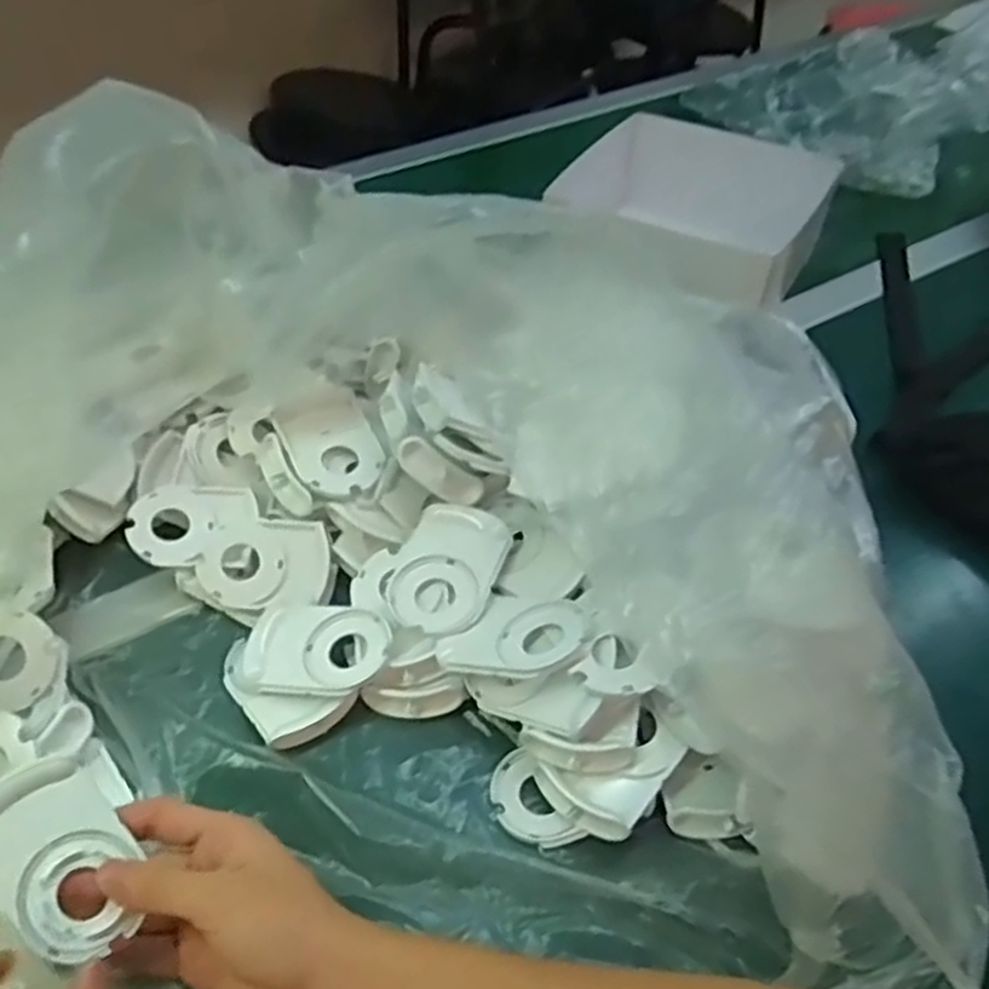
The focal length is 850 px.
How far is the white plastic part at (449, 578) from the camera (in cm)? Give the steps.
Edge pixels: (480, 509), (425, 633)
Physical size ≈ 7.9 cm
Size in the image = √((480 − 425)² + (633 − 509)²) = 136 px
Depth = focal length × physical size / size in the image = 850 × 7.9 / 136 = 49.4 cm
